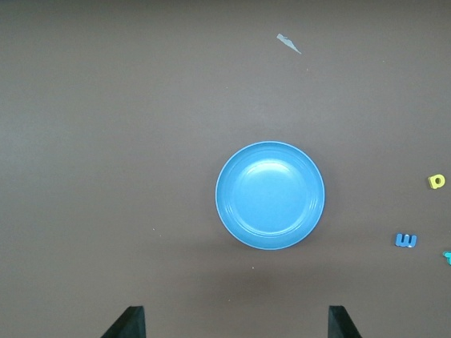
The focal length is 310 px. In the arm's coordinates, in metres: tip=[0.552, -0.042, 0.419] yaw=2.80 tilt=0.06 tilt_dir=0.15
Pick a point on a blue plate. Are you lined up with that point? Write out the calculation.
Blue plate: at (270, 196)
Going straight down, the gripper lands at: (264, 202)
Error right in the image ≈ 0.012 m
Error up in the image ≈ 0.012 m
Image right, in the arm's axes = (cos(yaw), sin(yaw)) = (cos(2.80), sin(2.80)) = (-0.942, 0.335)
Image up, in the arm's axes = (-sin(yaw), cos(yaw)) = (-0.335, -0.942)
Move = error right · image right + error up · image up = 0.012 · (-0.942, 0.335) + 0.012 · (-0.335, -0.942) = (-0.015, -0.007) m
Target = tip + move = (0.552, -0.042) + (-0.015, -0.007) = (0.537, -0.049) m
Distance to move = √((-0.015)² + (-0.007)²) = 0.017 m
Lined up (within 0.02 m)? 0.017 < 0.02, so yes
